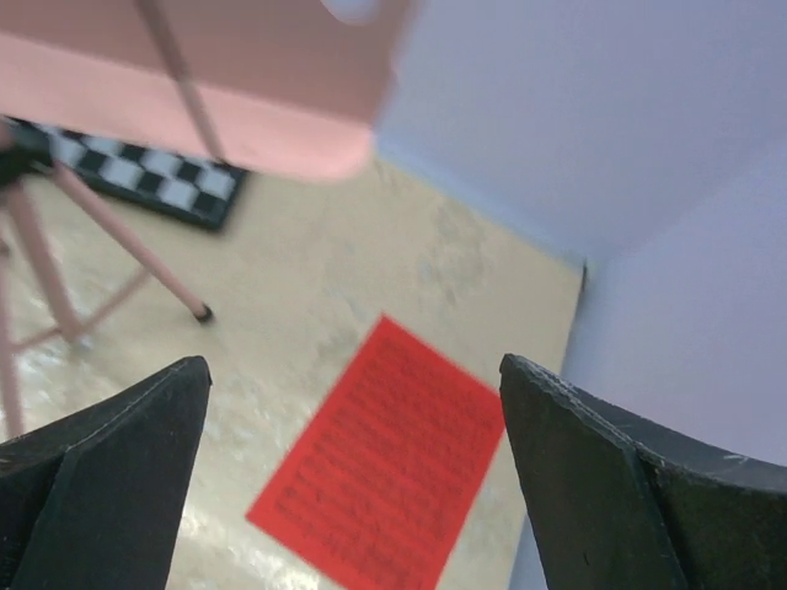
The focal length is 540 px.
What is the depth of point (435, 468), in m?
0.621
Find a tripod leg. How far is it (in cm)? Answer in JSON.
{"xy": [146, 261], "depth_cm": 47.2}
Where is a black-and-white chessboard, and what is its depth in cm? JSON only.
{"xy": [186, 187], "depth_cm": 67.0}
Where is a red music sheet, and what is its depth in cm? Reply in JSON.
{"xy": [368, 497], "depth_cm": 58.4}
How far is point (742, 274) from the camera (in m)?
0.536
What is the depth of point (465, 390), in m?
0.680
